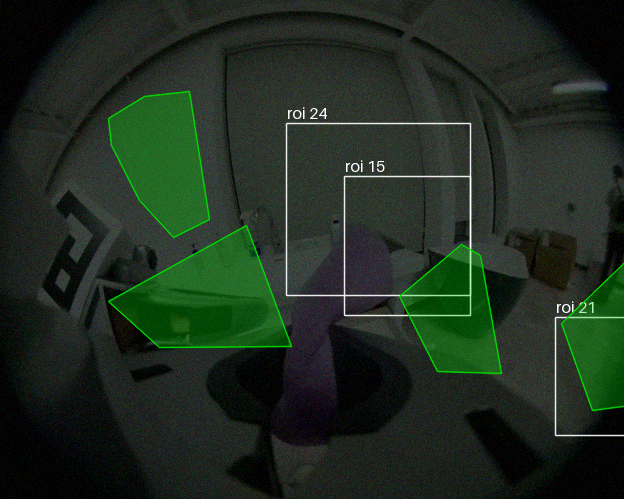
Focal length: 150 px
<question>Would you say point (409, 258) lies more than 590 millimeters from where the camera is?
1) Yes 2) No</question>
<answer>2</answer>
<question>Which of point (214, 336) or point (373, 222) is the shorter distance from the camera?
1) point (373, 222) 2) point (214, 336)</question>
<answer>2</answer>
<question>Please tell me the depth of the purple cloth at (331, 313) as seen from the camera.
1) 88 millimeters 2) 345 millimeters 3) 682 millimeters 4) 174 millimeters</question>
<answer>1</answer>
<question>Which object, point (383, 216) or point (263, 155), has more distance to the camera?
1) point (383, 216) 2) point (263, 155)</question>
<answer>1</answer>
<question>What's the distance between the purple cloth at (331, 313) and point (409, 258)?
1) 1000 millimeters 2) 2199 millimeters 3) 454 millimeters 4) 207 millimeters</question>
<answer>3</answer>
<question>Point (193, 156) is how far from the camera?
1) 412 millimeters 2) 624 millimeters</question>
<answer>2</answer>
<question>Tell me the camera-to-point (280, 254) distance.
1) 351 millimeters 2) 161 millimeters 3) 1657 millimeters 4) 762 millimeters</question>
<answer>4</answer>
